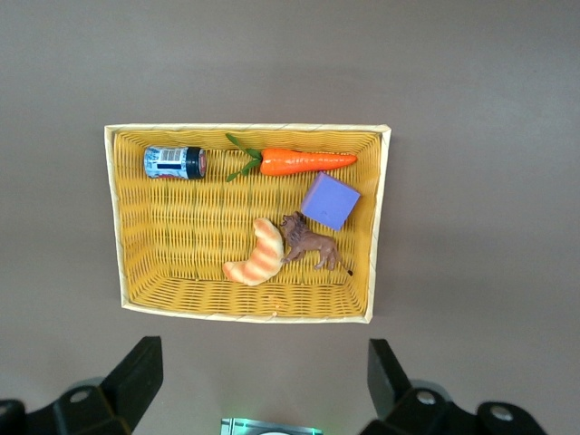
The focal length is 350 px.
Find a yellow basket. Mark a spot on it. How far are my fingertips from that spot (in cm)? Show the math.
Where the fingertips would meet: pixel (269, 346), depth: about 16.4 cm
Yellow basket: pixel (179, 228), depth: about 56.9 cm
Ahead = object depth - fingertip depth = 56.9 - 16.4 = 40.5 cm
Right of the fingertips: about -17.2 cm
Down from the fingertips: about -4.4 cm
Distance = sqrt(ahead^2 + right^2 + down^2) = sqrt(40.5^2 + (-17.2)^2 + (-4.4)^2) = 44.2 cm
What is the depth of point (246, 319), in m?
0.532
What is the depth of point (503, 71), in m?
0.502
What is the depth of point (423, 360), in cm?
61.3
